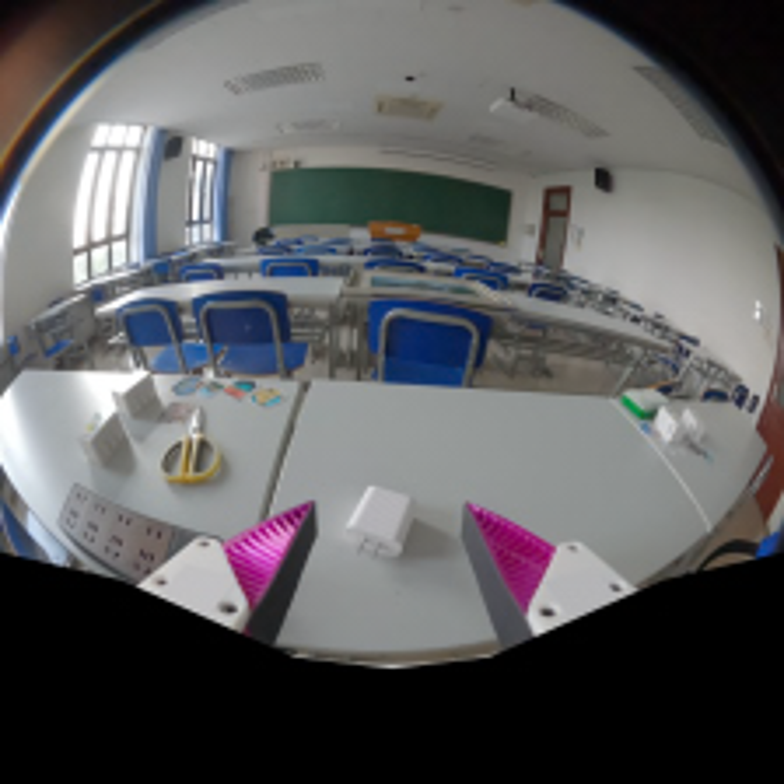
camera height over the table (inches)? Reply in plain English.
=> The camera is 9.6 inches above the table.
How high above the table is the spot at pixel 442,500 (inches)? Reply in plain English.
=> The spot at pixel 442,500 is 0.0 inches above the table.
